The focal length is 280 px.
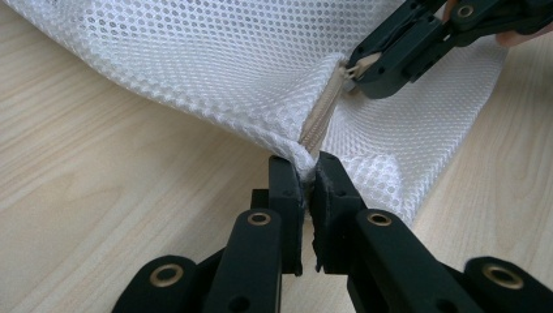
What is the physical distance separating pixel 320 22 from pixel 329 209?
0.475ft

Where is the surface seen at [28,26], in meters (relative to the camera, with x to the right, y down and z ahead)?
(-0.151, -0.079, 0.171)

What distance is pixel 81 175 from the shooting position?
13.2 centimetres

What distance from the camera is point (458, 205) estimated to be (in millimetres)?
155

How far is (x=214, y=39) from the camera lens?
0.173 metres

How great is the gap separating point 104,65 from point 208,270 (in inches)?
4.05

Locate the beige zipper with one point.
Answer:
(324, 114)

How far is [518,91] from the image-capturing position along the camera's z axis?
0.695ft

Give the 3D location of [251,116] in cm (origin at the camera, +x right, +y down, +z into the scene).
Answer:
(-0.9, -1.3, 9.5)

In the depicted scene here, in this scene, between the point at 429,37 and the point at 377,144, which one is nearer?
the point at 429,37

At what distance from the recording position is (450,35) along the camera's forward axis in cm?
11.7

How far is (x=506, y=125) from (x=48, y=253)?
26.9cm

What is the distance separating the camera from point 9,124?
13.8cm

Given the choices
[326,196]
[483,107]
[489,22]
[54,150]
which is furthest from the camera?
[483,107]

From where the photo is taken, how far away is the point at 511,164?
0.175 m

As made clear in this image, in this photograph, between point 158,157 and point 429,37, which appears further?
point 158,157

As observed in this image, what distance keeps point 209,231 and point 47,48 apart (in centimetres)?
14.7

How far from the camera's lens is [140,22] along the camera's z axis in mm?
155
